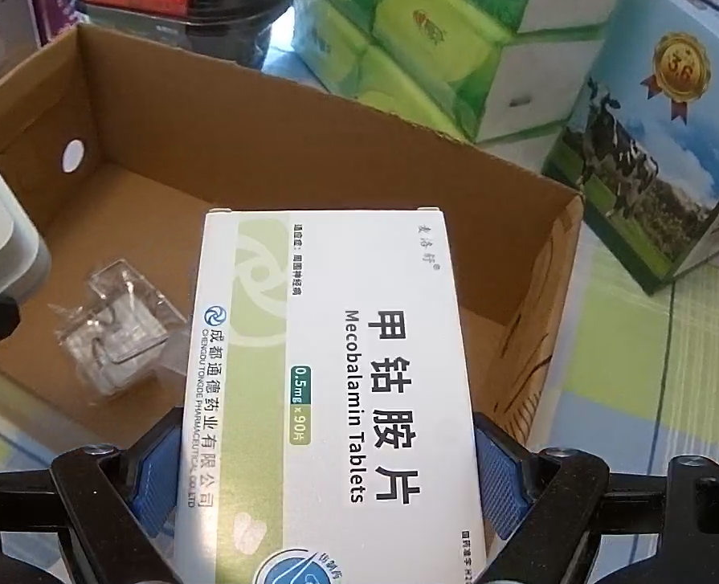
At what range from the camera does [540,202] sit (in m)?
0.306

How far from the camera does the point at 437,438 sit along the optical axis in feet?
0.413

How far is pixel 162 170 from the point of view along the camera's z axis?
418mm

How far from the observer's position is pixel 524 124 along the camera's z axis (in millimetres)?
378

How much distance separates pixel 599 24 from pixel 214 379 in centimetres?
33.1

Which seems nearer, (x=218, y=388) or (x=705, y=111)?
(x=218, y=388)

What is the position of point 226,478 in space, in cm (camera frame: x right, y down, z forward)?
(-2.7, 3.9, 11.8)

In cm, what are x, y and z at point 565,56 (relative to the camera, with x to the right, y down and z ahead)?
(13.1, -14.6, 34.2)

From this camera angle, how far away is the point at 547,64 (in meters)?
0.339

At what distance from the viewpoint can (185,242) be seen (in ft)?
1.322

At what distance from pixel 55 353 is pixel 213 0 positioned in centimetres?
28.6

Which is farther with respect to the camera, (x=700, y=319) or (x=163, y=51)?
(x=700, y=319)

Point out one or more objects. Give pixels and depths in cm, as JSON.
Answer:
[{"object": "blue milk carton box", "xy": [700, 149], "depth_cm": 34.3}, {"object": "cardboard box", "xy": [314, 125], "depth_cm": 33.0}]

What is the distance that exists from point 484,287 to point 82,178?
0.996ft

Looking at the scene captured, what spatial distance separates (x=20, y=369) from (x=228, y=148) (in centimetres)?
19.4

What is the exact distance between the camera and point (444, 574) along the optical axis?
111 millimetres

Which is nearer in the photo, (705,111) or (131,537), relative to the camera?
(131,537)

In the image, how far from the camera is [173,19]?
0.424 m
